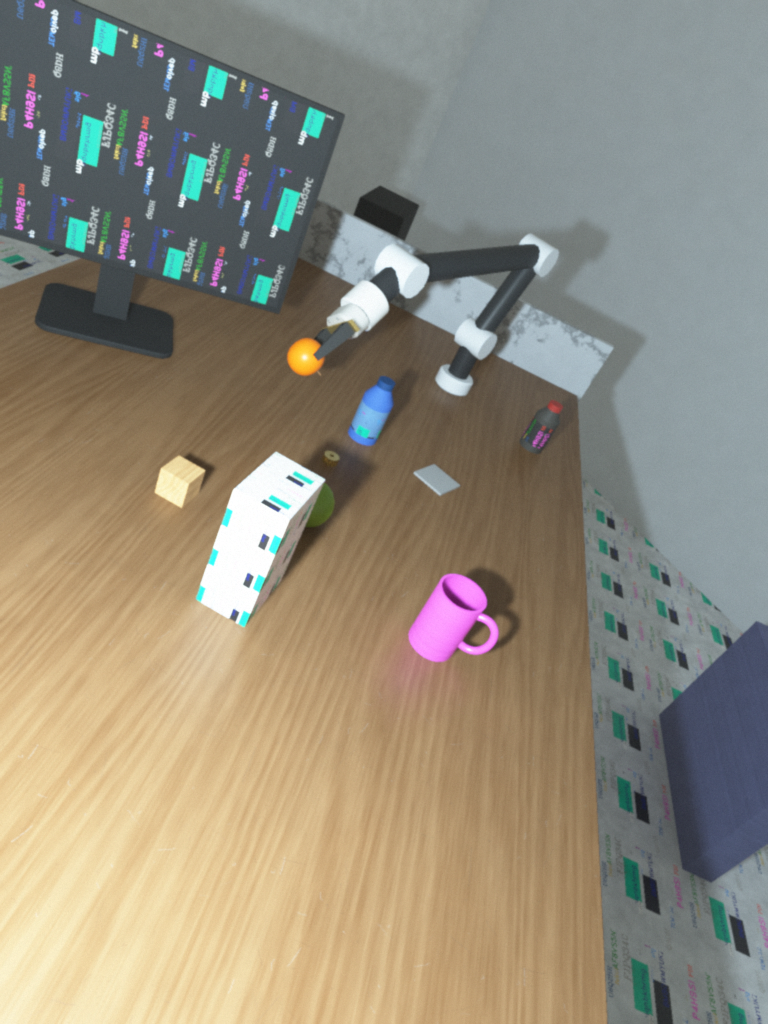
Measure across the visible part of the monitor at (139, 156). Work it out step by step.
True span ≈ 46.0 cm
Endpoints: (79, 338), (177, 44)
Span in pixels = √((177 - 79)² + (338 - 44)²) = 310 px
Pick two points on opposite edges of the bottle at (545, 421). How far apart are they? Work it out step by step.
True span ≈ 11.8 cm
Endpoints: (528, 450), (557, 402)
Span in pixels = √((557 - 528)² + (450 - 402)²) = 56 px
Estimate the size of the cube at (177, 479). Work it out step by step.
True span ≈ 5.8 cm
Endpoints: (161, 470), (198, 492)
Span in pixels = √((198 - 161)² + (492 - 470)²) = 43 px
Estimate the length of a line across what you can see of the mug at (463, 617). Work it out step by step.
True span ≈ 10.8 cm
Endpoints: (437, 660), (481, 590)
Span in pixels = √((481 - 437)² + (660 - 590)²) = 83 px
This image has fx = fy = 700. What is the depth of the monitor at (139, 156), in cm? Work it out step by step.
Depth = focal length × true span / span in pixels = 700 × 46.0 / 310 = 103.9 cm
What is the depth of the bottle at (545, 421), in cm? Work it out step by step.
Depth = focal length × true span / span in pixels = 700 × 11.8 / 56 = 147.5 cm
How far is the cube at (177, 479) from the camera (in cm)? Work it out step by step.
Depth = focal length × true span / span in pixels = 700 × 5.8 / 43 = 94.4 cm
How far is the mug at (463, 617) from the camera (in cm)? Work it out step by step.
Depth = focal length × true span / span in pixels = 700 × 10.8 / 83 = 91.1 cm
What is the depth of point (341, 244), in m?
1.829
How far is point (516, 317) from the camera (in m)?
1.831
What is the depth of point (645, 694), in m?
2.505
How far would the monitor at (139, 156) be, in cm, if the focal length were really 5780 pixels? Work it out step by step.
Depth = focal length × true span / span in pixels = 5780 × 46.0 / 310 = 857.7 cm
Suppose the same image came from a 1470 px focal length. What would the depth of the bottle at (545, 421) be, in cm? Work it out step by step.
Depth = focal length × true span / span in pixels = 1470 × 11.8 / 56 = 309.8 cm
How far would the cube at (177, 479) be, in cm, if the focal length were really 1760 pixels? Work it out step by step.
Depth = focal length × true span / span in pixels = 1760 × 5.8 / 43 = 237.4 cm
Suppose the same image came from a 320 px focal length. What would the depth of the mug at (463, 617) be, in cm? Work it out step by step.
Depth = focal length × true span / span in pixels = 320 × 10.8 / 83 = 41.6 cm
